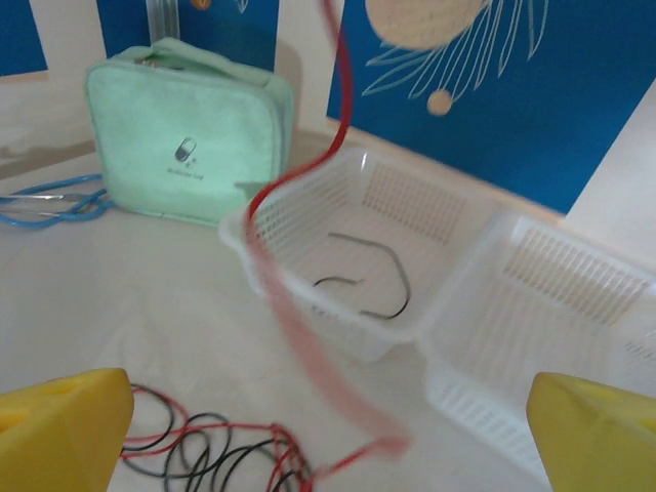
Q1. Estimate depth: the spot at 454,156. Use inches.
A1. 24.3 in

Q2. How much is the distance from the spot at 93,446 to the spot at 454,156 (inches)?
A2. 24.2 in

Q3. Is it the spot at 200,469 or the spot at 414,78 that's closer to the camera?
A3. the spot at 200,469

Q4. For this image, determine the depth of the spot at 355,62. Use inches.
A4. 25.1 in

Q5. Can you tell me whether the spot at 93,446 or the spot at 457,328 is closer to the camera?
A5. the spot at 93,446

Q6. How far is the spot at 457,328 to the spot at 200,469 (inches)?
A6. 13.1 in

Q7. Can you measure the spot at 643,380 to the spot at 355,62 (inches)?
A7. 22.8 in

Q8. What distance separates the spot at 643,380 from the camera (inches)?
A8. 18.3 in

